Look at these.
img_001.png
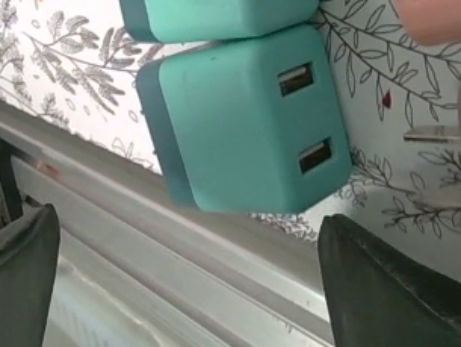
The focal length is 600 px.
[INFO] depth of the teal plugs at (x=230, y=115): 133 mm
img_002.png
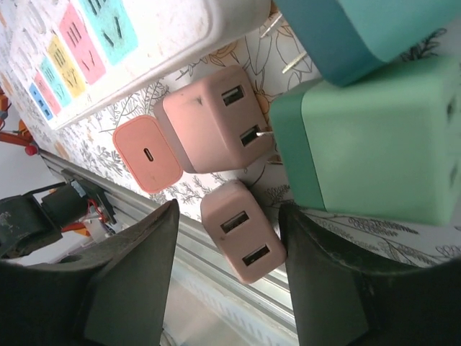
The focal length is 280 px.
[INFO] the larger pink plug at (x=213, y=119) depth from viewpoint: 110 mm
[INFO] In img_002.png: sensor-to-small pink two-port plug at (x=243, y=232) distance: 130 mm
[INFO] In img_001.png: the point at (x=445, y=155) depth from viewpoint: 127 mm
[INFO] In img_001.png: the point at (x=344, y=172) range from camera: 143 mm
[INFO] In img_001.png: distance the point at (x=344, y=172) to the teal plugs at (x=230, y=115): 31 mm
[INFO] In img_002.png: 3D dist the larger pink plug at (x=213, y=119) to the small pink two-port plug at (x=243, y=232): 53 mm
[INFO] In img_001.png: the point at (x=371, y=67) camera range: 132 mm
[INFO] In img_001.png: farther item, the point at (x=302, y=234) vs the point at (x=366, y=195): the point at (x=302, y=234)
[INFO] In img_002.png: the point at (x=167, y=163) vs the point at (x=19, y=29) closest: the point at (x=167, y=163)
